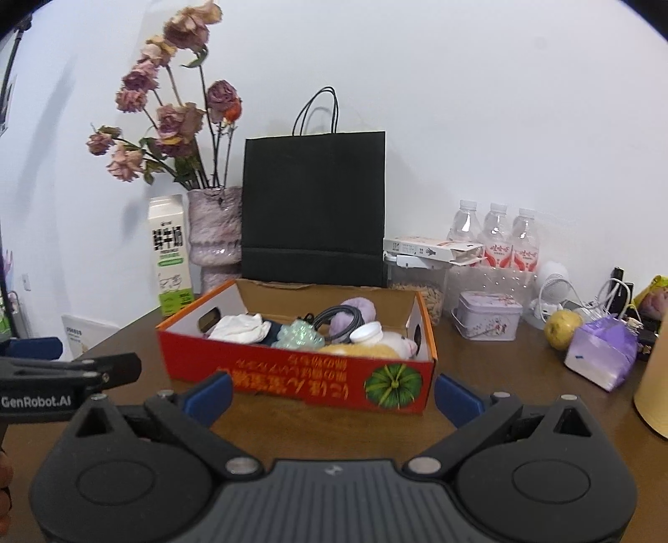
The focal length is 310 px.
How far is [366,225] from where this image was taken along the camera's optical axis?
18.90 inches

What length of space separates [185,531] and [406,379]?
0.28 m

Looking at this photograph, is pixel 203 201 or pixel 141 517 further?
pixel 203 201

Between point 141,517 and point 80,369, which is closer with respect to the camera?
point 141,517

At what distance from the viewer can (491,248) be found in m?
0.51

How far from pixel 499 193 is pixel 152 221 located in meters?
0.67

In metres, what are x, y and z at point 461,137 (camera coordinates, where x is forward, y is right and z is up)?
(0.501, 0.244, 0.315)

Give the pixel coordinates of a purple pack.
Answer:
[600,355]

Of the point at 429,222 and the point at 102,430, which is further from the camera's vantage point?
the point at 429,222

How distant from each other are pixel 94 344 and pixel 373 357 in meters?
1.10

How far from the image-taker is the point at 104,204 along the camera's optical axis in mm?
704

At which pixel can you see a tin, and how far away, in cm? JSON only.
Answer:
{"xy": [488, 314], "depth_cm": 46.3}

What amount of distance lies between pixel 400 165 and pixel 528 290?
350 mm

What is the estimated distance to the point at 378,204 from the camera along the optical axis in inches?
18.21

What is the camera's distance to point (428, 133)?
0.51 metres

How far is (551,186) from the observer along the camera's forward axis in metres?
0.49

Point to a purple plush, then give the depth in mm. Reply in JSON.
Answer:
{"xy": [364, 308], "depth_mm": 457}

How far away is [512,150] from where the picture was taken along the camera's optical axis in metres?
0.49

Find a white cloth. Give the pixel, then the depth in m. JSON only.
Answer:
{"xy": [241, 328], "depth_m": 0.371}

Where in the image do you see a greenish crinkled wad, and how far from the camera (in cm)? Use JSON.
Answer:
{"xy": [297, 334], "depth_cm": 36.3}

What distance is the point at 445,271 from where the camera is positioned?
19.16 inches

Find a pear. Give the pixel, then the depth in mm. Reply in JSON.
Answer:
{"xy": [564, 328], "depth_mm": 402}

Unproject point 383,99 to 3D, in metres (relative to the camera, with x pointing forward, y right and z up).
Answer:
(0.506, 0.095, 0.392)
